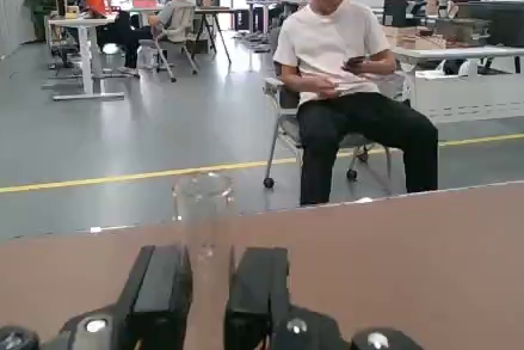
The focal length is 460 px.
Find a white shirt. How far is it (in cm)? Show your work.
Pixel: (316, 43)
Endpoints: (283, 25), (369, 56)
Span in the image = sqrt((369 - 283)^2 + (56 - 25)^2) = 91 px
Real span ≈ 39.5 cm
Depth = focal length * real span / span in the image = 460 * 39.5 / 91 = 199.7 cm
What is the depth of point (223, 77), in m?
5.295
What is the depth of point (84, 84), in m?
4.927
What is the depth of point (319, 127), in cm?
184.3
